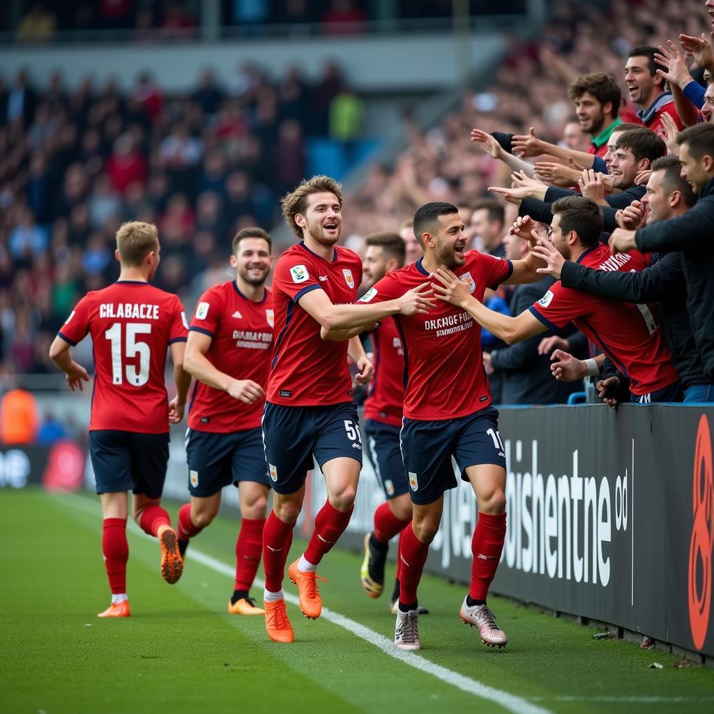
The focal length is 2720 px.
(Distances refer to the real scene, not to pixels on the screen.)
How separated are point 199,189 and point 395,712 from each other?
46.9 meters

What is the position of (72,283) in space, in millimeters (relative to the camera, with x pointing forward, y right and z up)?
(54437, -5707, 1474)

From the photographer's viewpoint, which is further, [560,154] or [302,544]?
[302,544]

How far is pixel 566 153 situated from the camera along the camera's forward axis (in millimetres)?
17766

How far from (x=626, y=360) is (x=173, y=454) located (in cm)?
2952

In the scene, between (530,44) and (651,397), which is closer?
(651,397)

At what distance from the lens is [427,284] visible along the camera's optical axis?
14.5 meters

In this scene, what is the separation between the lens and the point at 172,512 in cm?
3872

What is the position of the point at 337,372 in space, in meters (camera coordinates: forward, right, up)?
(15.54, -0.11, -0.09)

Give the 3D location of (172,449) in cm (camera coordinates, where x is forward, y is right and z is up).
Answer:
(4409, -299, -150)

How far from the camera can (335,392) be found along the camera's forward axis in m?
15.5

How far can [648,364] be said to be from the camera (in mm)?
14734

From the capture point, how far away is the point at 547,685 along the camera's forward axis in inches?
480

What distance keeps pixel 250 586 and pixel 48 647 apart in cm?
358

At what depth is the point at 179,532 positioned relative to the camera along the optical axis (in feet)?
65.7

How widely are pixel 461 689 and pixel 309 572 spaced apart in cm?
355

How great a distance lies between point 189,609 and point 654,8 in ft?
75.8

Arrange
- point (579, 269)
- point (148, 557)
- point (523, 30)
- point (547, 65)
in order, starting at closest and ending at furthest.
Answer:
1. point (579, 269)
2. point (148, 557)
3. point (547, 65)
4. point (523, 30)

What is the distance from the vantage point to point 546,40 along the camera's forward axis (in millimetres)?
48594

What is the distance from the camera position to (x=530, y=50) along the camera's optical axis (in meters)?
49.2

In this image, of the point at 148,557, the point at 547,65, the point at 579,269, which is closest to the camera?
the point at 579,269

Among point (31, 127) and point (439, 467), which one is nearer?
point (439, 467)

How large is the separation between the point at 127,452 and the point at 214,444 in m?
0.88
